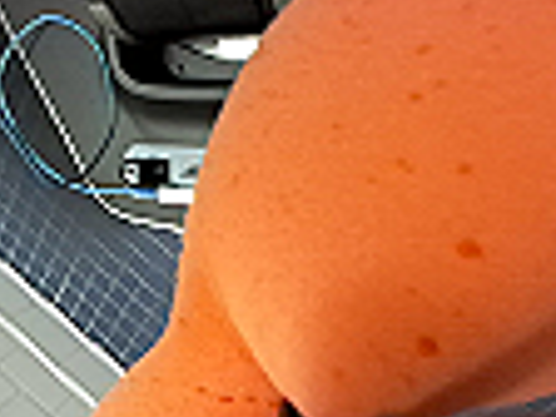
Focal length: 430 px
Query: Which has the lower depth value, pixel (62,81) or pixel (47,215)?
Result: Pixel (62,81)
Query: What's farther from the viewpoint: pixel (220,22) or pixel (176,206)?
Result: Pixel (176,206)
Query: how far apart pixel (220,22) and pixel (176,206)
Result: Roughly 0.177 m
